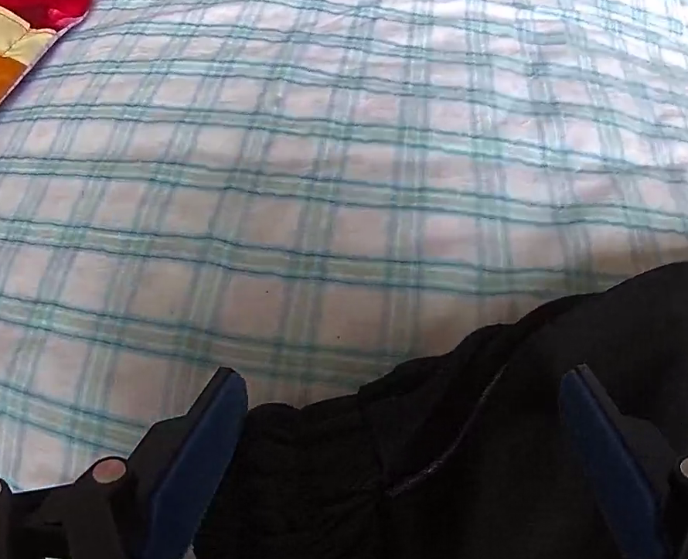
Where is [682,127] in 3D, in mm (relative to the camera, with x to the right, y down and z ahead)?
(192, -86, 212)

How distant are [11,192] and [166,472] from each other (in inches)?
7.19

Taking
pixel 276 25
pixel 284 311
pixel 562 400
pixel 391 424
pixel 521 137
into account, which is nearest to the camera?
pixel 562 400

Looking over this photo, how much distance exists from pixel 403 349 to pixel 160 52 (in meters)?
0.20

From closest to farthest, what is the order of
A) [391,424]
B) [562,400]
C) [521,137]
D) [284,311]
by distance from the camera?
[562,400] < [391,424] < [284,311] < [521,137]

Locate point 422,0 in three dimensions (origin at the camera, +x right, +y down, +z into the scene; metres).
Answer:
(0.045, -0.174, 0.258)

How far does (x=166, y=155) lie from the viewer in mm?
193

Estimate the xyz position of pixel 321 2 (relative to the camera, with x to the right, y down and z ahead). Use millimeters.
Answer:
(-18, -166, 253)

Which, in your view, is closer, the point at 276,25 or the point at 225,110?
the point at 225,110

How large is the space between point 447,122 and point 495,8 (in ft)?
0.40

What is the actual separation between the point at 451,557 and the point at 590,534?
0.118 feet

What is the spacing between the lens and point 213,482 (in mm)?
86

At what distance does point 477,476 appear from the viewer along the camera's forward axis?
0.11m

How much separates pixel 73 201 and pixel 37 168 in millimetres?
35

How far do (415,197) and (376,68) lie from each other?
86 mm

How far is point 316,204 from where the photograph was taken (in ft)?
0.60

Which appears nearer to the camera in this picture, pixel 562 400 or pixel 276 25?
pixel 562 400

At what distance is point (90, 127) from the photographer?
0.20m

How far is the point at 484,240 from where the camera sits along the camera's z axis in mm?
176

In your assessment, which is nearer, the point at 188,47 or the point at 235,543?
the point at 235,543

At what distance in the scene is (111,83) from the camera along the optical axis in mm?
216

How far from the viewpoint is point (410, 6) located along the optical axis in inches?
10.04

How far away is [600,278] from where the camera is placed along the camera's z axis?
0.546 ft
